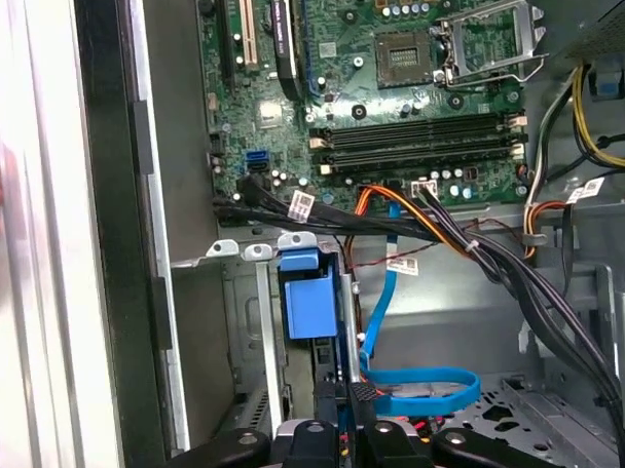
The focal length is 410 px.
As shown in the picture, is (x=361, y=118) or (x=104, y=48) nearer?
(x=104, y=48)

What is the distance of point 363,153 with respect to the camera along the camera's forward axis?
1.030 feet

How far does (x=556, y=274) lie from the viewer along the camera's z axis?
26.0 cm

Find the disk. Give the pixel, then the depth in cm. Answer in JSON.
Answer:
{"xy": [331, 360], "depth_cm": 18.7}

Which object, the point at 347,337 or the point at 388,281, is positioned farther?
the point at 388,281

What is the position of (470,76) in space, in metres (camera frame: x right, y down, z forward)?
(0.120, -0.119, 0.309)

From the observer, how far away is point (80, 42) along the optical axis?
0.171 meters

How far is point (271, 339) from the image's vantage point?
0.610 feet

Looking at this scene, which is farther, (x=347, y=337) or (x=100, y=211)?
(x=347, y=337)

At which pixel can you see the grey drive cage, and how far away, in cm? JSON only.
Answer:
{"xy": [268, 326], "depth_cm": 18.6}

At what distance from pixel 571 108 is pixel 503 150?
75mm

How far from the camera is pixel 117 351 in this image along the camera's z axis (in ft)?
0.560

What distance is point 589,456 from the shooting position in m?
0.208

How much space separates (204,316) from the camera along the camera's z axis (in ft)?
0.916

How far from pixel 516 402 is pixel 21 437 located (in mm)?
421

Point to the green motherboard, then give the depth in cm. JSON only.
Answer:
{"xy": [401, 116], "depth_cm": 31.9}

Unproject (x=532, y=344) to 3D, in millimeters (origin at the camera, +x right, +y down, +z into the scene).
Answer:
(152, 76, 276)

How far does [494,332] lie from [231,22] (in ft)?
1.069

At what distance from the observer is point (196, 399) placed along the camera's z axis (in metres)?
0.236

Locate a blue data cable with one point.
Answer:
(425, 406)

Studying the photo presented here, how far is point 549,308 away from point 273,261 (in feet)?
0.558
